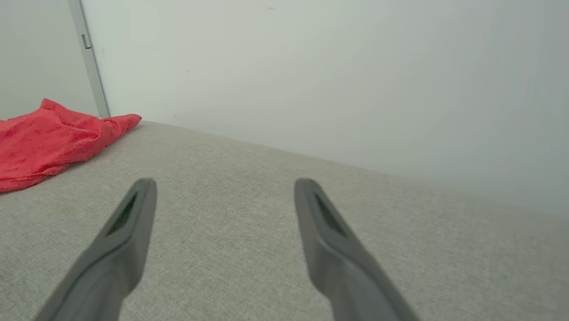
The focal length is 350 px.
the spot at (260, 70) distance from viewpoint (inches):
24.3
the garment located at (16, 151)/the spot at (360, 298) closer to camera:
spot at (360, 298)
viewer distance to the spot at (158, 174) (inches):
14.6
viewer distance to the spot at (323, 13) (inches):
20.9
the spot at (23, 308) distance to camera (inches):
8.0
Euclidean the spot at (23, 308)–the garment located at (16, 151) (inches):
10.0
